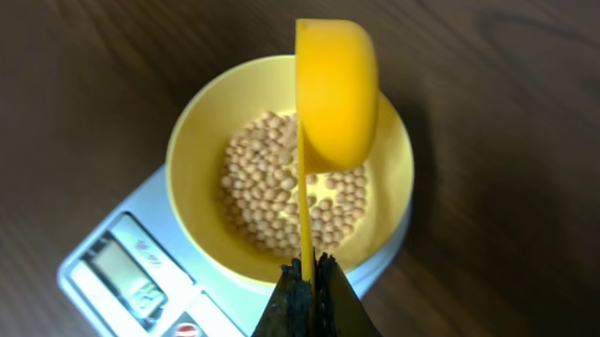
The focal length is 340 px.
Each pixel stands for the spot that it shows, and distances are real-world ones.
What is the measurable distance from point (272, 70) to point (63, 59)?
0.213m

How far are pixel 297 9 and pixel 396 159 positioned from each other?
0.646ft

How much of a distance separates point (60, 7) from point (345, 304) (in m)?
0.370

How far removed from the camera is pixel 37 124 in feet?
0.871

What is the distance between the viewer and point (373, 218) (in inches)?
7.35

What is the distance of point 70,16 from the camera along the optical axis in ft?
0.991

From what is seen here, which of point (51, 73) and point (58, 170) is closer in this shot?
point (58, 170)

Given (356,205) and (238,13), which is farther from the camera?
(238,13)

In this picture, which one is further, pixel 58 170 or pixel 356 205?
pixel 58 170

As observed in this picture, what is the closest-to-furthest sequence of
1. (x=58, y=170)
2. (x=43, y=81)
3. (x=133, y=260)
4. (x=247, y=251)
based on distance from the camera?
(x=247, y=251), (x=133, y=260), (x=58, y=170), (x=43, y=81)

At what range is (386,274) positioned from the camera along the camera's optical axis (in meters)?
0.226

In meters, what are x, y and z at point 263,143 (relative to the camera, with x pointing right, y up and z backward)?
(-0.022, 0.015, -0.204)

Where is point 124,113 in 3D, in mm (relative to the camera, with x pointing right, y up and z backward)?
(-139, 44, -269)

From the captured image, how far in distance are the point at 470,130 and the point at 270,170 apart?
166mm

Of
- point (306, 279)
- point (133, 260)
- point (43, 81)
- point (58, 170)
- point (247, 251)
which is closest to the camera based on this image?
point (306, 279)

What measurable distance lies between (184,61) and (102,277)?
177mm

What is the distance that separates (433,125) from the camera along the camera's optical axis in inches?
10.40

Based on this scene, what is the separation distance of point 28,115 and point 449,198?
1.086 feet

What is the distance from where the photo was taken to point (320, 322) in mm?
68

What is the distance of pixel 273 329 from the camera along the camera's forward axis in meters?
0.066

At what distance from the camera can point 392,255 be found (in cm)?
21.1

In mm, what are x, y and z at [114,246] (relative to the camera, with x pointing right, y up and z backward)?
(-118, -50, -215)

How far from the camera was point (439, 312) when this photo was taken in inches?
8.60
